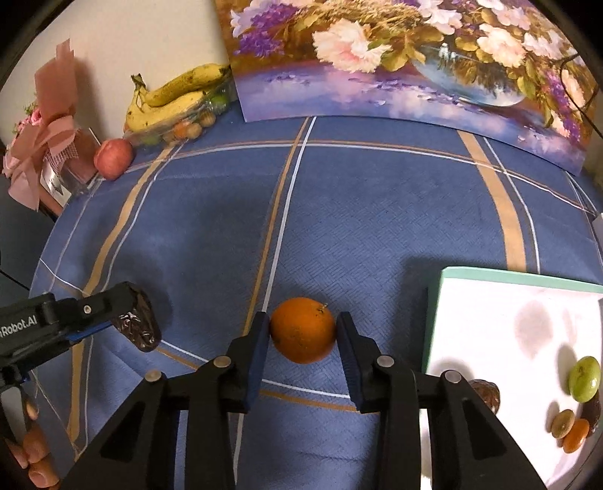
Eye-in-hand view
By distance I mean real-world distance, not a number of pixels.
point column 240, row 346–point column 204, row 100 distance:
33.1 centimeters
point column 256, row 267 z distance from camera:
17.2 centimeters
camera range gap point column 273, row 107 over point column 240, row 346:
16.9 centimeters
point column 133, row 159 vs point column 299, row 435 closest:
point column 299, row 435
